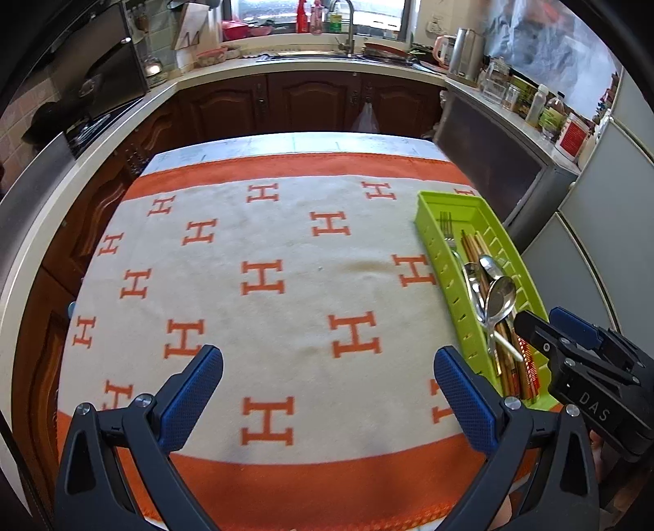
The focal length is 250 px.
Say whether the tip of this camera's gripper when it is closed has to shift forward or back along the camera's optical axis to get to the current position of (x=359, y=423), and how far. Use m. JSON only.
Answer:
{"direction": "forward", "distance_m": 0.062}

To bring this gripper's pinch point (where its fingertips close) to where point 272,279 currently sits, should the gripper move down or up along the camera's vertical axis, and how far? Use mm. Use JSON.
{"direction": "up", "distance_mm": 32}

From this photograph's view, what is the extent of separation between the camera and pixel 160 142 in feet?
2.029

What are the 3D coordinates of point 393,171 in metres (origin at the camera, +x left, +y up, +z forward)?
(-0.120, 0.185, 0.401)

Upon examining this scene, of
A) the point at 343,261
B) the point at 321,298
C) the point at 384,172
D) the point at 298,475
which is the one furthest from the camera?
the point at 384,172

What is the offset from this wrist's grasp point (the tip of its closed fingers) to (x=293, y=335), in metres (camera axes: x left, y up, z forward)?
(0.031, -0.021, 0.106)

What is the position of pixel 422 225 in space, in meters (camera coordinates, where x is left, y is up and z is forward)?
(-0.125, 0.067, 0.303)

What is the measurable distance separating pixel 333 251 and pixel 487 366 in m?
0.208

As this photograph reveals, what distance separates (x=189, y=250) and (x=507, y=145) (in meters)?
0.877

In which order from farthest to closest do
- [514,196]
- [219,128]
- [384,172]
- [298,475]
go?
[219,128] → [514,196] → [384,172] → [298,475]

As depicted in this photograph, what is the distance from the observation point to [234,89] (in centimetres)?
70.4

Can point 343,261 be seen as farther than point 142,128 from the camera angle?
No

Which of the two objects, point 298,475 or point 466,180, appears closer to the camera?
point 298,475

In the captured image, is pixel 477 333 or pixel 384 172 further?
pixel 384 172

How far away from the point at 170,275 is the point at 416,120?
111.8 cm

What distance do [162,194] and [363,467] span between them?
18.85 inches

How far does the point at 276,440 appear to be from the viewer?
0.181 m

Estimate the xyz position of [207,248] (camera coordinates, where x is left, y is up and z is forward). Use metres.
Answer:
(0.148, 0.037, 0.290)

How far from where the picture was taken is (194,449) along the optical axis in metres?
0.166

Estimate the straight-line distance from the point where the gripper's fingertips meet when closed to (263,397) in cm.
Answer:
11.5

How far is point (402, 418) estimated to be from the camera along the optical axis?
195 millimetres

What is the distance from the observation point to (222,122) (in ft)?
2.649

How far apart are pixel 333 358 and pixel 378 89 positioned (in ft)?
3.339

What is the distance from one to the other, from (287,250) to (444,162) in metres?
0.386

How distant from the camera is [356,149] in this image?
1.470 ft

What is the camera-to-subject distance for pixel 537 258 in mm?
540

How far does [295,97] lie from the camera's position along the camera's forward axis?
78.5 centimetres
